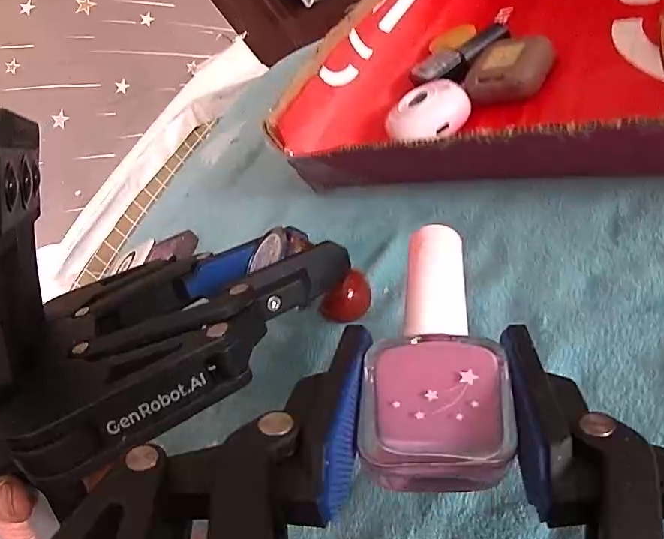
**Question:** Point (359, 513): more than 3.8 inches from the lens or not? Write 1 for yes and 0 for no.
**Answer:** 1

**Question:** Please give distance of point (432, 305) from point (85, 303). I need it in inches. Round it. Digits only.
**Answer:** 6

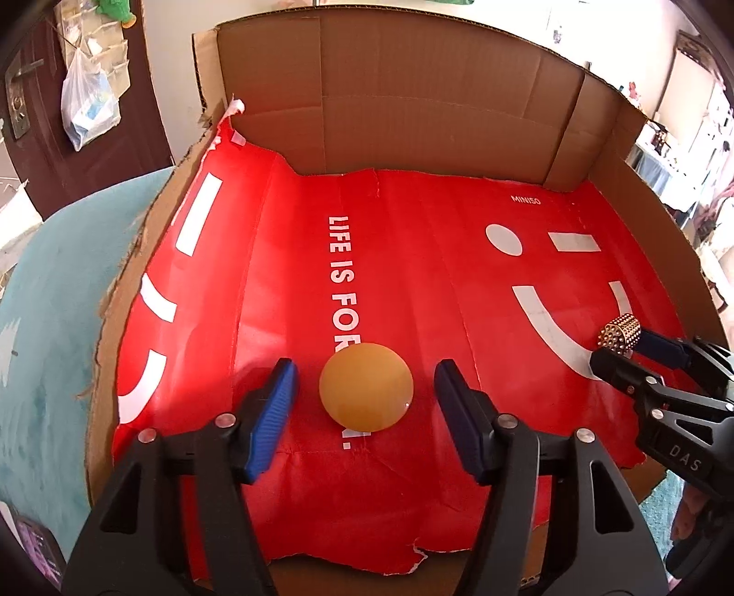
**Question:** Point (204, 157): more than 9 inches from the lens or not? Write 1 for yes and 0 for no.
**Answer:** 0

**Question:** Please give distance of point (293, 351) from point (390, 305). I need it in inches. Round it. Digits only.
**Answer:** 2

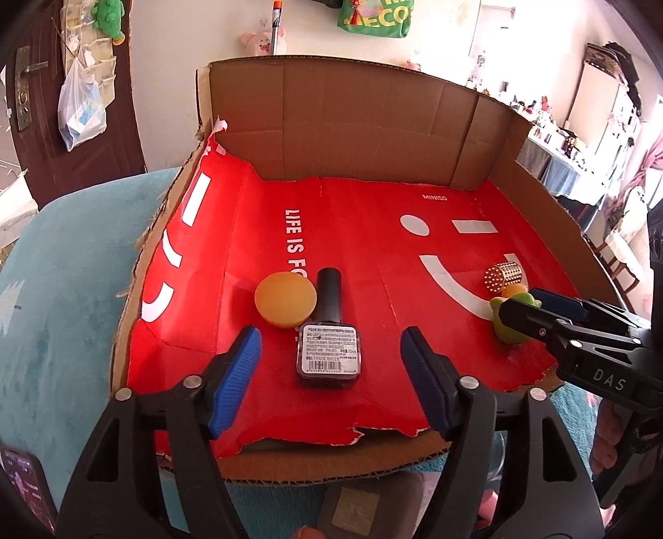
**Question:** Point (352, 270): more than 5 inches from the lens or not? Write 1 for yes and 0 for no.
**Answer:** 1

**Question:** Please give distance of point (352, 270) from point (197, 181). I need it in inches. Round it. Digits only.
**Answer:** 6

